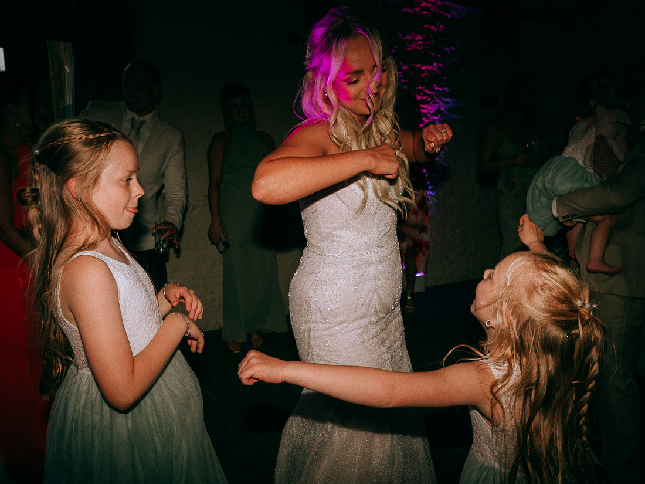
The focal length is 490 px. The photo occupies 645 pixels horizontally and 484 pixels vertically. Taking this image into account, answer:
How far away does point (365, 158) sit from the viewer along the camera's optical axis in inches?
58.1

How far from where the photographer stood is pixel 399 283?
1.89m

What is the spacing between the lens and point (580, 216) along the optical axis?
2.15m

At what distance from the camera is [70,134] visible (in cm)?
144

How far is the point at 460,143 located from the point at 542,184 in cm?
379

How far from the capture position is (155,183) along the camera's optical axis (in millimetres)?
3381

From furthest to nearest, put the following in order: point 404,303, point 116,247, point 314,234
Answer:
point 404,303, point 314,234, point 116,247

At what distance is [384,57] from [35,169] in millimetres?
1284

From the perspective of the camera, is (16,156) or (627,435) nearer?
(627,435)

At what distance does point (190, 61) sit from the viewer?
13.9 ft

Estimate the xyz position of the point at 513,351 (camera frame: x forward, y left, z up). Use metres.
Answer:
(1.34, -0.53, -0.30)

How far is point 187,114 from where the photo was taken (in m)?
4.29

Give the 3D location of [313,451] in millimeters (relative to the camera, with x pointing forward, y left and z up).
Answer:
(1819, 33, -785)

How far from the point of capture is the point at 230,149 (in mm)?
3943

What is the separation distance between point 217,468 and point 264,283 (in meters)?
2.57

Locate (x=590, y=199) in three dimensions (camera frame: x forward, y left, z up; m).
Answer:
(2.09, -1.17, 0.18)

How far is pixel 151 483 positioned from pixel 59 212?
0.84 metres

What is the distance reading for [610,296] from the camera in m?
2.14

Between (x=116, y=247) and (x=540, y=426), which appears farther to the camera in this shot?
(x=116, y=247)

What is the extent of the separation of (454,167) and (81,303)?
5293 millimetres

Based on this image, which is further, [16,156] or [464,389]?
[16,156]

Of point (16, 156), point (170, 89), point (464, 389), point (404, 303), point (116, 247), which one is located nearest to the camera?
point (464, 389)

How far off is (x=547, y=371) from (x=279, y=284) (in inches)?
141
